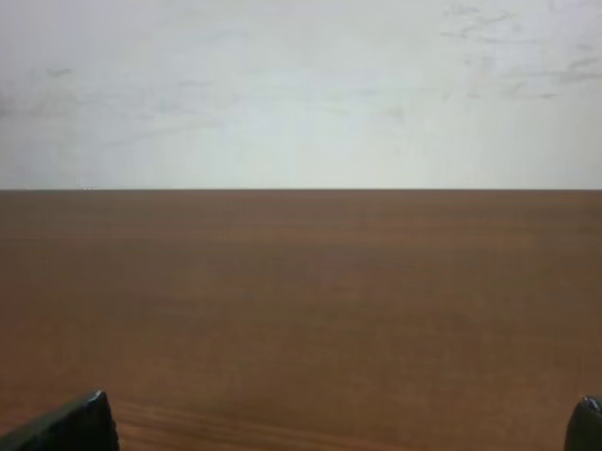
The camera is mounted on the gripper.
How far back from the lens is pixel [268, 414]? [centimetres] Answer in JSON.
Answer:
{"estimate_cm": 32.1}
Tell me which of pixel [162, 260] and pixel [224, 85] is more distant from the lens. Answer in JSON.
Answer:
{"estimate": "pixel [224, 85]"}
Straight-line distance, pixel [484, 420] to pixel [268, 414]? [centimetres] Answer in JSON.
Answer:
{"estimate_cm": 14.0}
Check if pixel [484, 420] is closer to camera than pixel [190, 193]. Answer in JSON.
Answer:
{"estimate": true}
